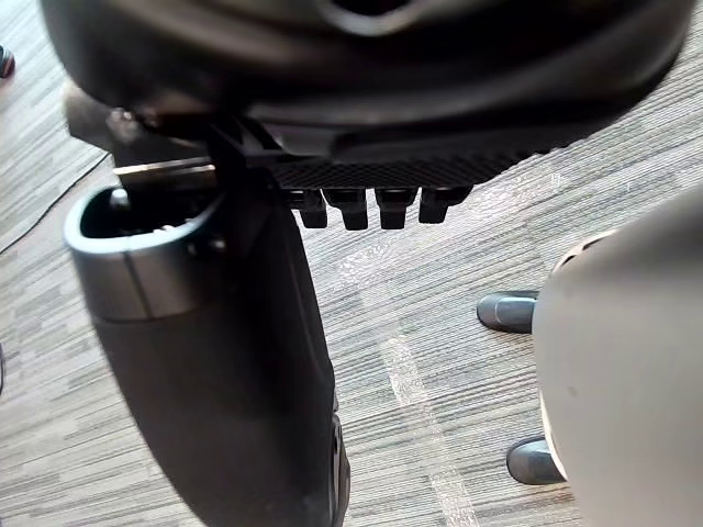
(1) how far the point at (17, 159) from the point at (589, 157)
(in millimeters)
Solution: 1571
(2) how far the point at (527, 362) from the point at (515, 321)
(in millimeters)
Solution: 70
(3) how far the point at (367, 436) from the point at (668, 428)
(in millimeters)
Solution: 516
(4) What's the depth of the point at (527, 362) in this frame, in millimeters?
Solution: 502
(5) how far behind the point at (668, 428), depth-wise, is the point at (515, 321), in millimeters?
Solution: 367
(6) How far back from the lens is the point at (290, 189), in millimeters?
Solution: 76
(7) Tell me the distance from the viewpoint to the point at (367, 436). (in millimeters)
Solution: 575
